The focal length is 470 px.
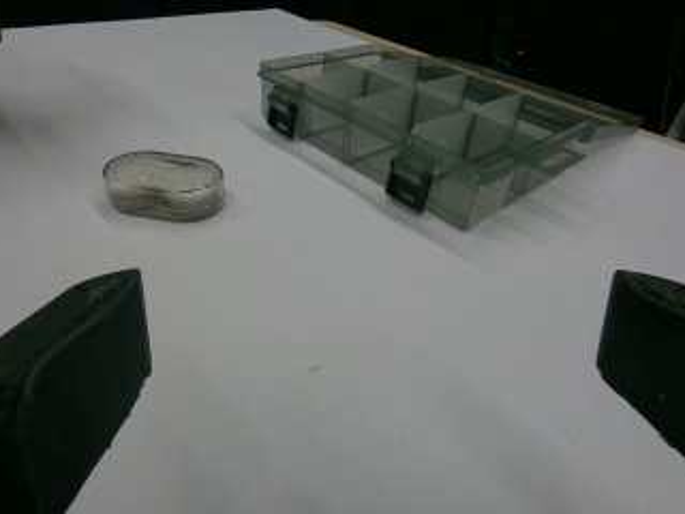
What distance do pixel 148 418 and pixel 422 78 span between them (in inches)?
13.15

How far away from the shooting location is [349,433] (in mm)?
159

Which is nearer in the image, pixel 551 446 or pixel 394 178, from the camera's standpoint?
pixel 551 446

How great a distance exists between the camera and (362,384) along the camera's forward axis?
0.575 ft

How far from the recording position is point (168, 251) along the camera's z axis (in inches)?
8.82

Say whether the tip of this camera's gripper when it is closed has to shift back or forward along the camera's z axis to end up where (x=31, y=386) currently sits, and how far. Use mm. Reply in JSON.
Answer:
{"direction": "back", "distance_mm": 61}

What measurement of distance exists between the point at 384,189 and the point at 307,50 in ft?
0.975

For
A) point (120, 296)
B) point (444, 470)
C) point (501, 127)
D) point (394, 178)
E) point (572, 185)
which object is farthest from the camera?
point (572, 185)

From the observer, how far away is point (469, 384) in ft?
0.591

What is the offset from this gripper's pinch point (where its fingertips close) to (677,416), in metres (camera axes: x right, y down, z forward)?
(0.045, 0.018, -0.040)

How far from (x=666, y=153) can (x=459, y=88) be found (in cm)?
18.0

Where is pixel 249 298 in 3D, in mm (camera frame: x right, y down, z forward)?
(-41, 18, 204)

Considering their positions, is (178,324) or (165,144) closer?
(178,324)

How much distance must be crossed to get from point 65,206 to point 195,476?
0.173 m

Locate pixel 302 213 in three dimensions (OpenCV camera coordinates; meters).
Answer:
(-0.022, -0.025, 0.262)

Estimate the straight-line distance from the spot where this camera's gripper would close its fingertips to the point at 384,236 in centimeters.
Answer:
14.0

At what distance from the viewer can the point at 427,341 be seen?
195mm

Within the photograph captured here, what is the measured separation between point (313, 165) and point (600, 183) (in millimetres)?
200

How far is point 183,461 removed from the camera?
145mm

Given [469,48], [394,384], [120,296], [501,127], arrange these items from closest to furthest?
[120,296] < [394,384] < [501,127] < [469,48]

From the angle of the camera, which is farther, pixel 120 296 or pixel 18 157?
pixel 18 157

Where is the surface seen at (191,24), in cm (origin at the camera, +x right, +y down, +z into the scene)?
(-18.2, -28.0, 55.4)

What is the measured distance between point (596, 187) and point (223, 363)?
27.6 cm

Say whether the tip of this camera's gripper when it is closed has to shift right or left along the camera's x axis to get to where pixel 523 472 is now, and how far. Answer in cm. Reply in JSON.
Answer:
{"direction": "right", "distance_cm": 5.3}

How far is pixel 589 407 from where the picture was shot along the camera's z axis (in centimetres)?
17.7

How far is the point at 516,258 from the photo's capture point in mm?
247

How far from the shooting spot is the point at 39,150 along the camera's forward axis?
0.289 meters
